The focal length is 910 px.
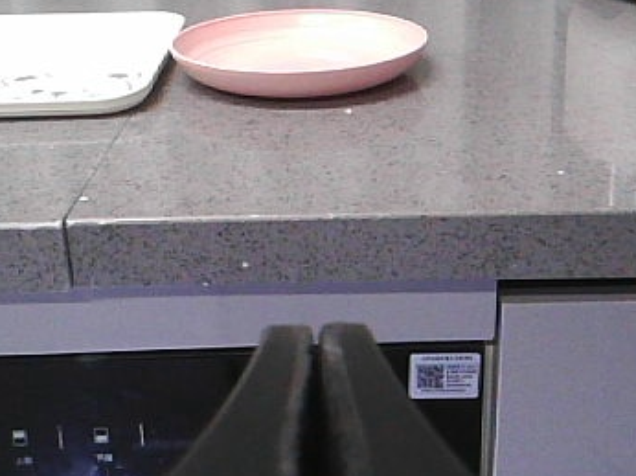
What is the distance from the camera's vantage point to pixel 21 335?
0.508 metres

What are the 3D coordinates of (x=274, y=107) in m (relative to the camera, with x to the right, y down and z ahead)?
(-0.029, -0.089, 0.618)

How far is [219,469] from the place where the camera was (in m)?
0.084

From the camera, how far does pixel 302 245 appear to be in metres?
0.470

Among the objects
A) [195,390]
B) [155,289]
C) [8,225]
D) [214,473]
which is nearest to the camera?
[214,473]

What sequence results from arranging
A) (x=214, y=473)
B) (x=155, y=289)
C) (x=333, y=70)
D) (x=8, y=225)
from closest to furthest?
(x=214, y=473)
(x=8, y=225)
(x=155, y=289)
(x=333, y=70)

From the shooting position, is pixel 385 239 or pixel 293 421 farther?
pixel 385 239

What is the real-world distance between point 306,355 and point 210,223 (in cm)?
36.1

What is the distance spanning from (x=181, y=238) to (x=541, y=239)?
183 mm

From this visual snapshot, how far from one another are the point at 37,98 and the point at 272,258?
265mm

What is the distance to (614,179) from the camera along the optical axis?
0.496m

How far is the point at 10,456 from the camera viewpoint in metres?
0.546

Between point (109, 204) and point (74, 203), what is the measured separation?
0.020 m

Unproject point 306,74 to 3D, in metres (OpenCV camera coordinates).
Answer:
(-0.008, -0.108, 0.599)

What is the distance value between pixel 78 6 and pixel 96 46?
21.8 centimetres

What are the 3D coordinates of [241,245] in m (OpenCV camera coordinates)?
(-0.039, 0.004, 0.469)

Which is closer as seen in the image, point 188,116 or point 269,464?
point 269,464

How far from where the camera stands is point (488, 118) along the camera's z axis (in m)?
0.587

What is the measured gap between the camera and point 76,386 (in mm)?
524

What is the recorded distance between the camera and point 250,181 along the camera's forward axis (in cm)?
50.6

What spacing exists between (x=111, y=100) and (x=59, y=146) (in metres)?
0.057

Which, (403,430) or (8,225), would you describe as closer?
(403,430)

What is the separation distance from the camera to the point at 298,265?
47.5 cm
